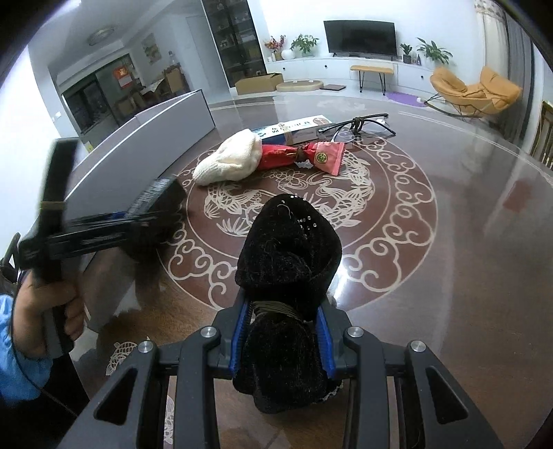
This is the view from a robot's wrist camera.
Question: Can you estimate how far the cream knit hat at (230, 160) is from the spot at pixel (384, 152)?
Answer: ~20.1 centimetres

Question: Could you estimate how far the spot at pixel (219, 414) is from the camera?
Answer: ~10.2 centimetres

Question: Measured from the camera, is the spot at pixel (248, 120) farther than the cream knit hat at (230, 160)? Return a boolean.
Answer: true

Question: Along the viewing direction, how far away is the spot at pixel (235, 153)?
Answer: ~23.8 centimetres

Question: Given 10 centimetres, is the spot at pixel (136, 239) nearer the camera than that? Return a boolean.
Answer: false

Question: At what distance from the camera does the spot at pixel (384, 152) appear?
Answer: ~25.1 centimetres

